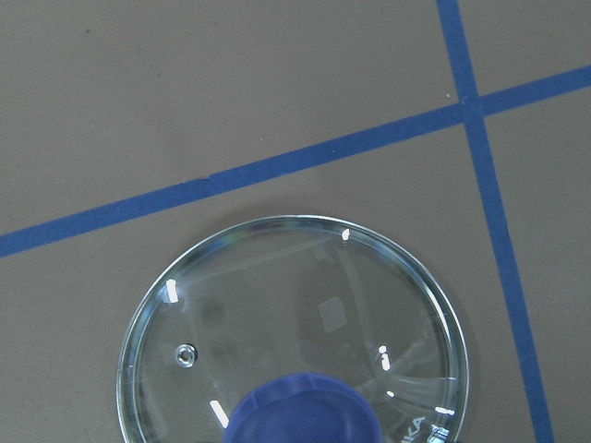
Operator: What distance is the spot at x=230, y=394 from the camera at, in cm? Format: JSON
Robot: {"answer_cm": 21.6}
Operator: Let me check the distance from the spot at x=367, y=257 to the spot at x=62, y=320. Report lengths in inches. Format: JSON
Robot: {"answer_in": 6.1}
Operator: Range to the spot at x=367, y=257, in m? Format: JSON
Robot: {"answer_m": 0.215}
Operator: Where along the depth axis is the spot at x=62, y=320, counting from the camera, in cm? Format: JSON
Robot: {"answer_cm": 21.0}
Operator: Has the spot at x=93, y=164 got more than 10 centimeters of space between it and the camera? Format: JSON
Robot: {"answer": true}
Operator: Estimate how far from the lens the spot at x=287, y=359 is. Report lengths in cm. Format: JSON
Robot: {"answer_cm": 21.8}
